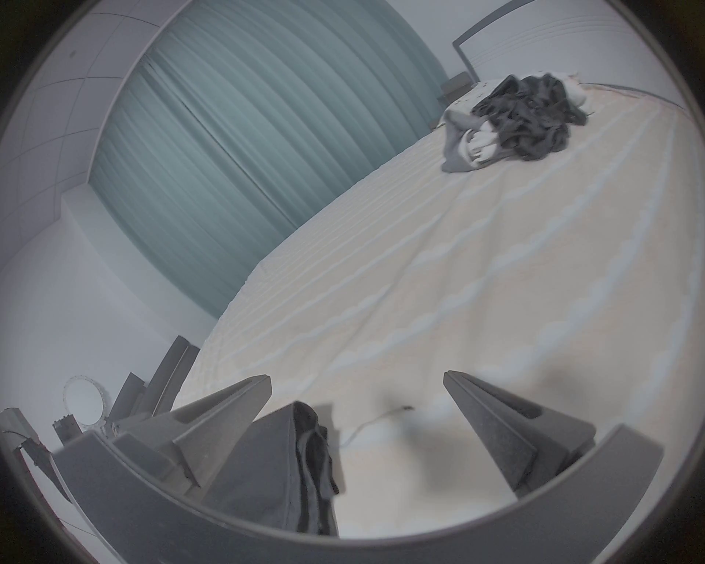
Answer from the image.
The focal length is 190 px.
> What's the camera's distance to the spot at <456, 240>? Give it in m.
Its depth is about 0.203 metres.
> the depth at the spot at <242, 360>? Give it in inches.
Approximately 13.9 inches.
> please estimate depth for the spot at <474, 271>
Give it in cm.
Looks like 16.1 centimetres.
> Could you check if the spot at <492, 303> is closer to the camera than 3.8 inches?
no
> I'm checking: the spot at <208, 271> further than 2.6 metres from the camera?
no
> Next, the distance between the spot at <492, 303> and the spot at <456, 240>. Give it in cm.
Around 9.9 centimetres, point to point.
